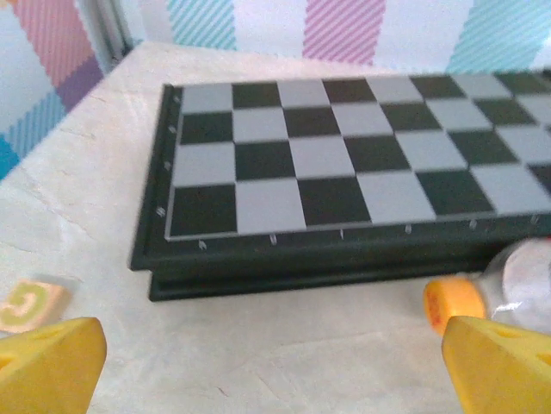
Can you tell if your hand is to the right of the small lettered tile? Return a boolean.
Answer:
true
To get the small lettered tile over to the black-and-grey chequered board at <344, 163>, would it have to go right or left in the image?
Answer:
right
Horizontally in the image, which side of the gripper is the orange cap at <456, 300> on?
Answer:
right
